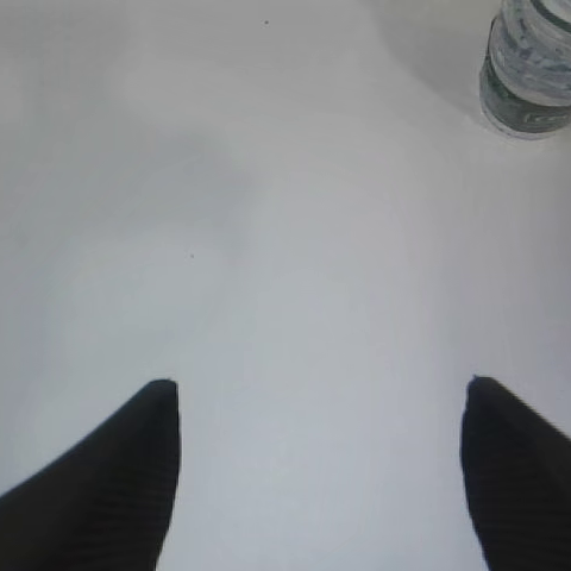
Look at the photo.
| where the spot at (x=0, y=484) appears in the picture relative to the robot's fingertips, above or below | below |
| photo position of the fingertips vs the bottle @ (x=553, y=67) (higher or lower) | lower |
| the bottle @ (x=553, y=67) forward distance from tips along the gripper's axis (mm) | 150 |
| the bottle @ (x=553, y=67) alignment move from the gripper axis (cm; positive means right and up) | (10, 6) |
